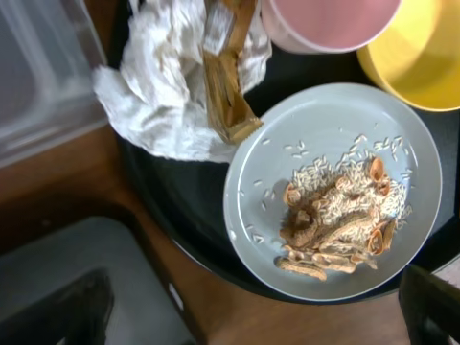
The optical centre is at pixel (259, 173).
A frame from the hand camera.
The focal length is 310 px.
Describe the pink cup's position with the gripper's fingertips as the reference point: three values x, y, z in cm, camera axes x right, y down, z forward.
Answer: (2.9, -11.2, 7.2)
